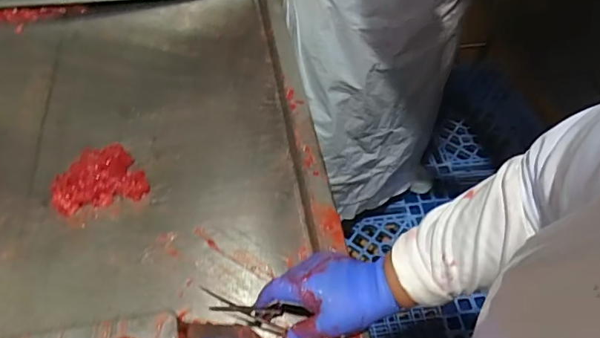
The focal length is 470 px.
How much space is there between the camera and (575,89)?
44.59 inches

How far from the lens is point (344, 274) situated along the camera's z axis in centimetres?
52.3

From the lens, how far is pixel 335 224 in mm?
625

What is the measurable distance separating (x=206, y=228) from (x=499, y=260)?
0.389 meters

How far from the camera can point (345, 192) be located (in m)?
1.159

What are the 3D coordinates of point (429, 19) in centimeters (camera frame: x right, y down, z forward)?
(23.1, -26.5, 82.3)

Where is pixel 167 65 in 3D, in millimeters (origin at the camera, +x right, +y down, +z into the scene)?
(-241, -188, 852)

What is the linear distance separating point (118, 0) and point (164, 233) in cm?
54.7

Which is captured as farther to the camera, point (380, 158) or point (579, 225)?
point (380, 158)

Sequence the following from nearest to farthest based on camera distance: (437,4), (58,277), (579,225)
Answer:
(579,225), (58,277), (437,4)

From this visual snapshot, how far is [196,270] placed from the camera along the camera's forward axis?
62.2 centimetres

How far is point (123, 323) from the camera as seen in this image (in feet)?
1.490

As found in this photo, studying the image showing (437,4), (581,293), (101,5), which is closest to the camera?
(581,293)

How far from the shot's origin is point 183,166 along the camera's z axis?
2.359 ft

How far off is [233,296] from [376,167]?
61.7 cm

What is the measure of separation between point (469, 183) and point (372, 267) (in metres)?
0.991

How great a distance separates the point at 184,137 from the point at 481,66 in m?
1.215

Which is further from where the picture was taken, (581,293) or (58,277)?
(58,277)

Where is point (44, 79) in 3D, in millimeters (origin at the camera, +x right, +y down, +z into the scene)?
(-461, -162, 849)

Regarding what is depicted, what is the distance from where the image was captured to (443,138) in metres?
1.527

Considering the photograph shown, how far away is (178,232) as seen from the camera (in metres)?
0.658

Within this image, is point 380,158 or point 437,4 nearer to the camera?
point 437,4

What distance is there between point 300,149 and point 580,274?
1.646ft
